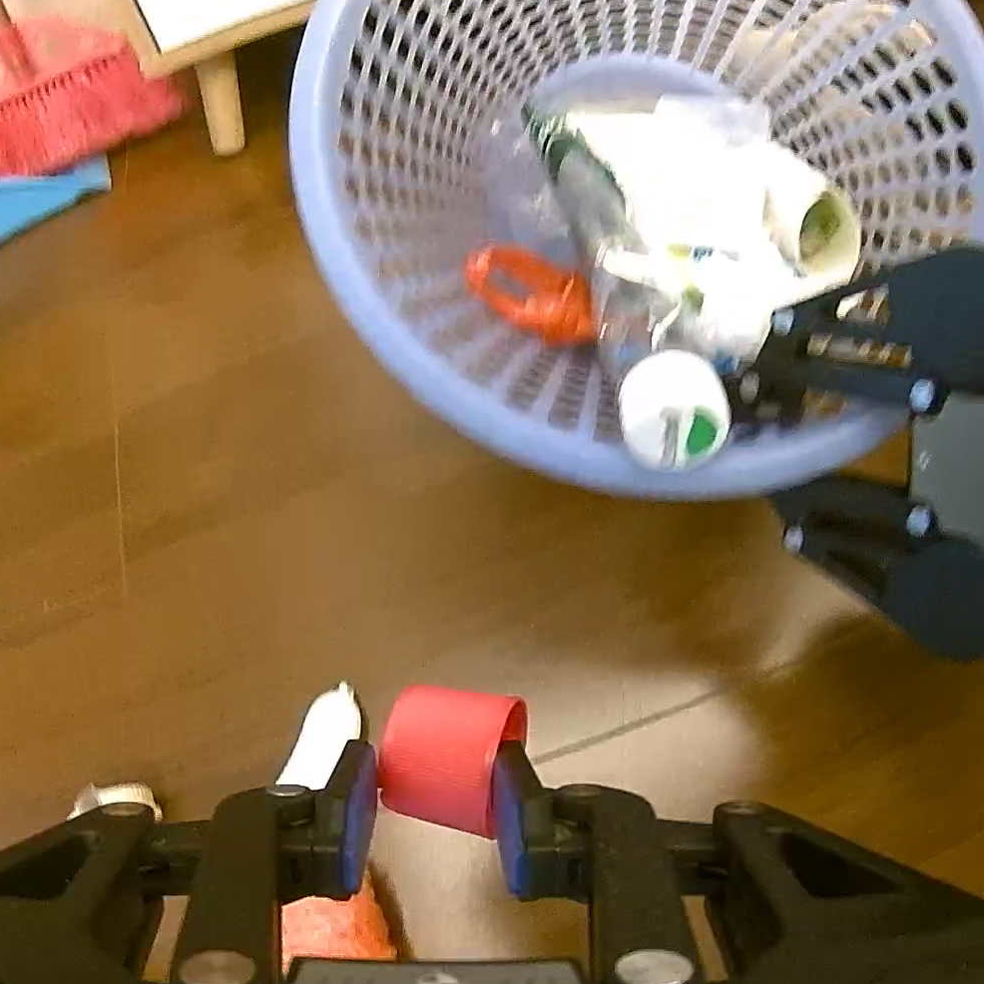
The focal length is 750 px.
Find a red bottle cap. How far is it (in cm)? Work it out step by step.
Position in the image: (446, 764)
Endpoints: (430, 823), (465, 691)
Apparent size = sqrt((465 - 430)^2 + (823 - 691)^2) = 137 px
True size: about 2.8 cm
Depth = focal length * true size / apparent size = 750 * 2.8 / 137 = 15.3 cm
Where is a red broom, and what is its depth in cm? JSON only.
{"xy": [57, 92], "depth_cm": 54.9}
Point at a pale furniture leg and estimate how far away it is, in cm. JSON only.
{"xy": [222, 108], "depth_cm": 53.1}
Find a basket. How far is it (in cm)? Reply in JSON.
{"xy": [348, 272], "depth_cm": 22.6}
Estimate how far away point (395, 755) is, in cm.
14.5
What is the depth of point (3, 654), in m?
0.392
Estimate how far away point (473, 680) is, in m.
0.338
